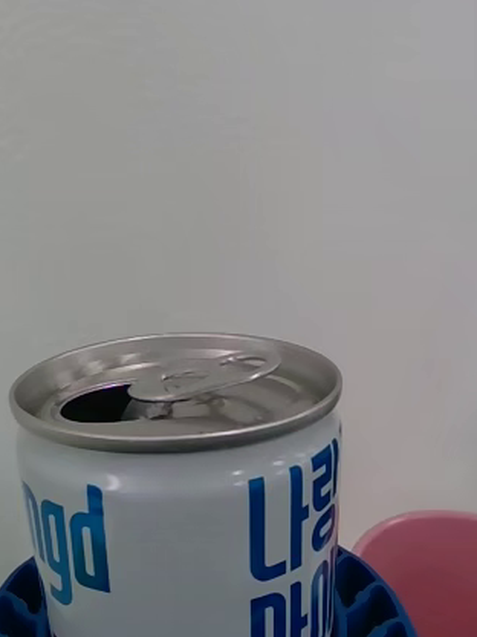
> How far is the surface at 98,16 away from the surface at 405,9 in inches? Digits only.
6.3
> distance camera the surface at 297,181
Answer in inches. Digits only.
11.4
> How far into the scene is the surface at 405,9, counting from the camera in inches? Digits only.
11.6
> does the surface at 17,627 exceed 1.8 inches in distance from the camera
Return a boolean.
true
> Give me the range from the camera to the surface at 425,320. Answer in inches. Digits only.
16.3
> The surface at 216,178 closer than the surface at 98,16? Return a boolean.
false
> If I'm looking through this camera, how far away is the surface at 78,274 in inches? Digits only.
9.0
